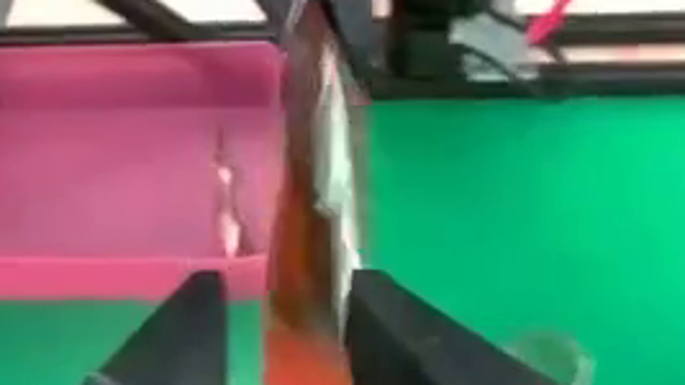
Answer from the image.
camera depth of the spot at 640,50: 27 in.
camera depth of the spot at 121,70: 24 in.
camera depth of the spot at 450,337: 3 in.
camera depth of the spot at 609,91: 27 in.
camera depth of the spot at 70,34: 25 in.
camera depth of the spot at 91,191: 24 in.
